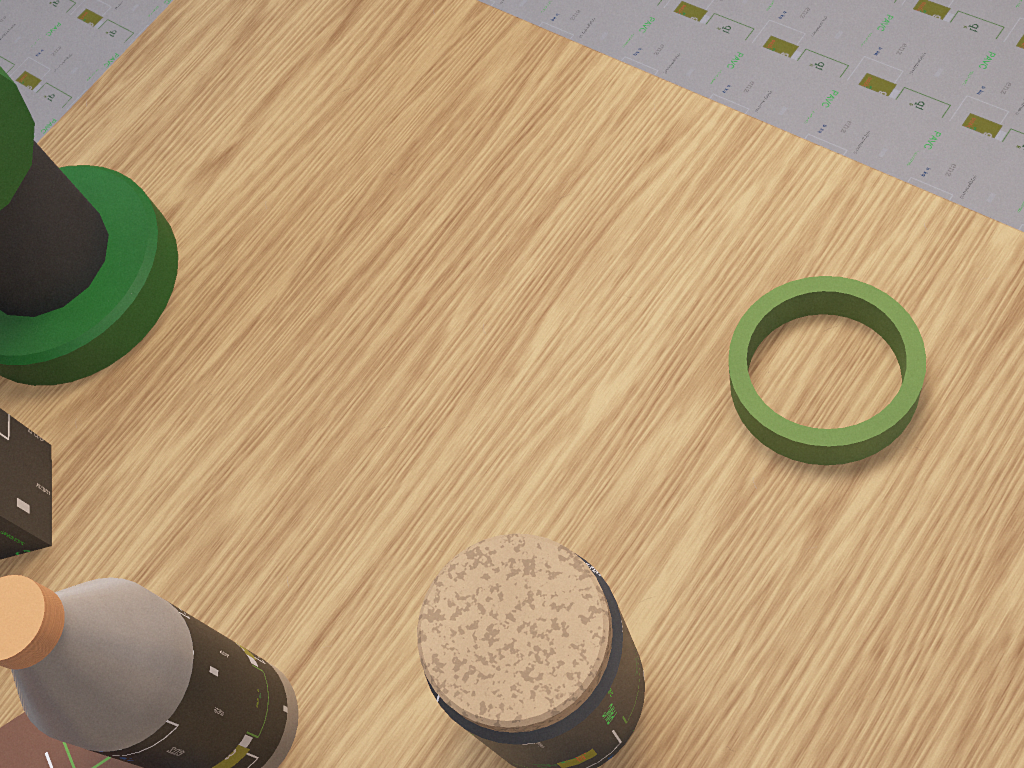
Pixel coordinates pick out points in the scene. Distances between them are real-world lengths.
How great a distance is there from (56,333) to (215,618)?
191 millimetres

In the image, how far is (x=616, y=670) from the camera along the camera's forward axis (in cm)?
45.4

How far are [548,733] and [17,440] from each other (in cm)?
35.3

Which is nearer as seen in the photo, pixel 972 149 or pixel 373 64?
pixel 373 64

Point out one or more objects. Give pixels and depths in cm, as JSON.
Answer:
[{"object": "bottle", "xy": [141, 678], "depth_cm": 43.8}]

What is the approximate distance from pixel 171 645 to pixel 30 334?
28.7 cm

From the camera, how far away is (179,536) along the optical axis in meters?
0.628

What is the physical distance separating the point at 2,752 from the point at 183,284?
281 millimetres

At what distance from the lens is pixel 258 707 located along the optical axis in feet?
1.726

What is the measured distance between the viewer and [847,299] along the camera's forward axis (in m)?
0.592

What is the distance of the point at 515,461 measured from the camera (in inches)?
23.98

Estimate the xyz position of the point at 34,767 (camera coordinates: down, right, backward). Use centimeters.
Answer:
(18.0, -22.4, -54.9)

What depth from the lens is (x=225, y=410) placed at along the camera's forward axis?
0.658 meters

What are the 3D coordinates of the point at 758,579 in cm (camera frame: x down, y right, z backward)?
(9.3, 11.7, -55.7)

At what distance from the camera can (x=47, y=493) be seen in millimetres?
651

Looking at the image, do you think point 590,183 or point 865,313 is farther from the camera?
point 590,183

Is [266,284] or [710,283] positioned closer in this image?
[710,283]

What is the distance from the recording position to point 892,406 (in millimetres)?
557
